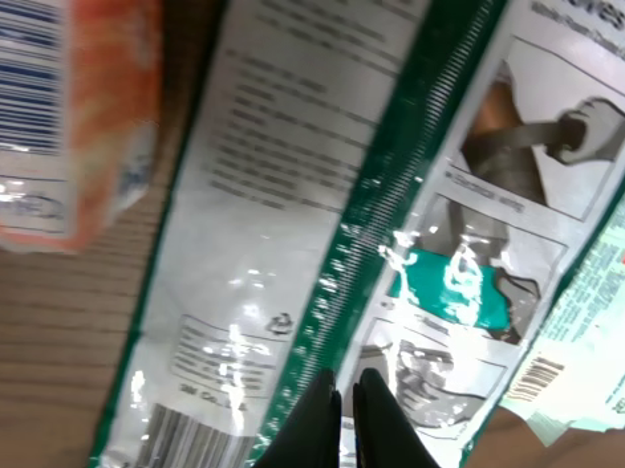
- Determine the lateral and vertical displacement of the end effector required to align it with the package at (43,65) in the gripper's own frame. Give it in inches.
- Move 2.0 in to the left and 2.6 in up.
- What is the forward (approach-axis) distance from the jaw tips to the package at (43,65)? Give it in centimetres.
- Still 0.8 cm.
